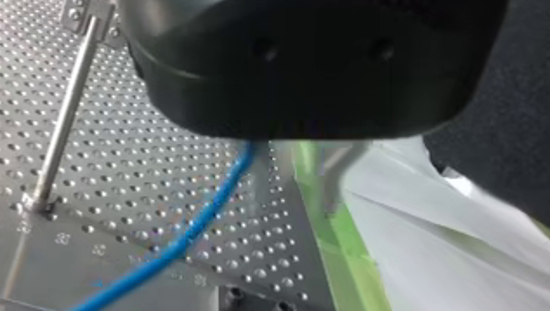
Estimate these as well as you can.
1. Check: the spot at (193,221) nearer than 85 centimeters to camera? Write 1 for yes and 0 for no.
1
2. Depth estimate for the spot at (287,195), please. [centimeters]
45.6 centimeters.
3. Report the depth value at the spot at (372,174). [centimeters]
63.1 centimeters.
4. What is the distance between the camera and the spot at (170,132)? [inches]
18.2 inches.
